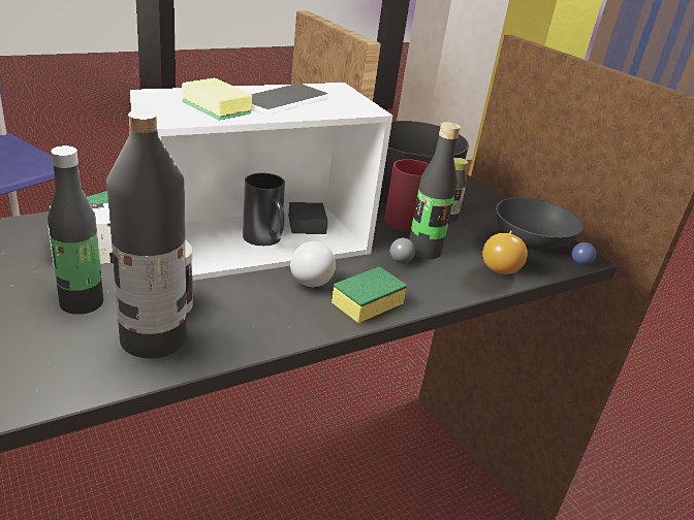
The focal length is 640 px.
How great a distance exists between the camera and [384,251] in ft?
3.712

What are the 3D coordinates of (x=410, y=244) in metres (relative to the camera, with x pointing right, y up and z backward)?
(0.106, 0.027, -1.082)

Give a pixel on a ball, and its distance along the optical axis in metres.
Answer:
(313, 264), 0.963 metres

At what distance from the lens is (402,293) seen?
3.214 ft

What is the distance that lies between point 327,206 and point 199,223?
0.249 m

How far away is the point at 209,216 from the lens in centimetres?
113.1

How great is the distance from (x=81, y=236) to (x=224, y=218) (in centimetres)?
35.1

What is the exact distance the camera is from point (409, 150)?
56.19 inches

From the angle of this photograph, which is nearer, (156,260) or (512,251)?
(156,260)

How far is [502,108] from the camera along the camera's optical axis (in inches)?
59.81

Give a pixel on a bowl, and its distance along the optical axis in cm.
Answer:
(538, 223), 126.7 cm

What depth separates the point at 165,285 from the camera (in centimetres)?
77.3

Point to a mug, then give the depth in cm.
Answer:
(404,193), 117.1 cm

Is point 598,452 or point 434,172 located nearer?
point 434,172

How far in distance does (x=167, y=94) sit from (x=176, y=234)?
0.315m

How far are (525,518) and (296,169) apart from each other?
3.722 ft

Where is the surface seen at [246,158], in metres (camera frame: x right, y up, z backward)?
(-0.174, 0.176, -1.106)

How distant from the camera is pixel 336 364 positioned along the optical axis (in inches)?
83.70

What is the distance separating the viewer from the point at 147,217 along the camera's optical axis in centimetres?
71.6

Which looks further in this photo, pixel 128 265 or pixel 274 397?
pixel 274 397
